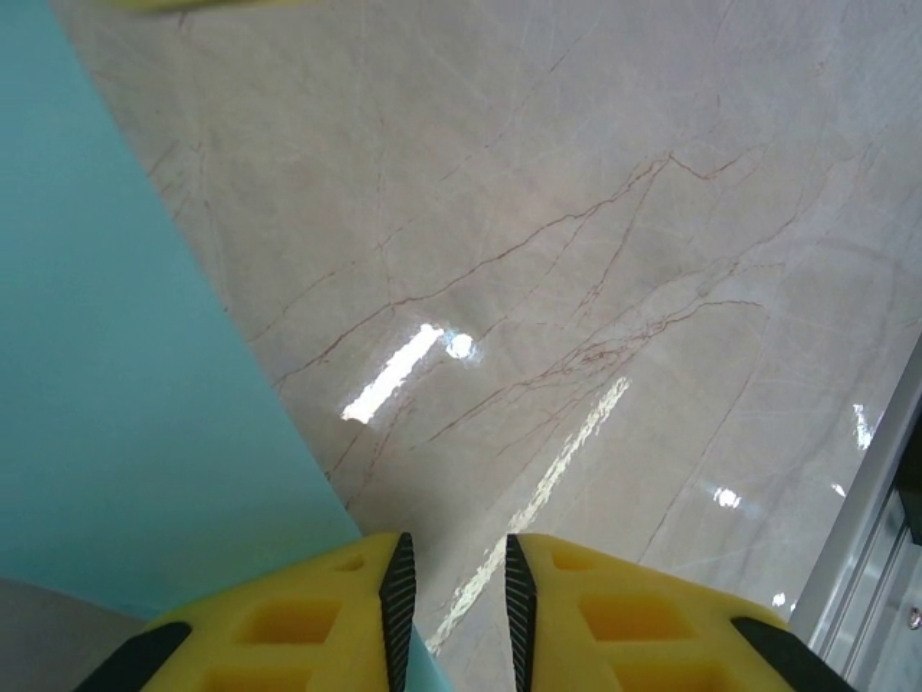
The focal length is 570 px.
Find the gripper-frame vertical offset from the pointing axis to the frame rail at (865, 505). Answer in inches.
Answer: 3.3 inches down
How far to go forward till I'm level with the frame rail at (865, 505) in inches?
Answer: 4.2 inches
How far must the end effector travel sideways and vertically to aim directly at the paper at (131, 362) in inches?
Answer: 1.6 inches to the left, 1.6 inches up
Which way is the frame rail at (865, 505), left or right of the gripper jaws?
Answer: Right
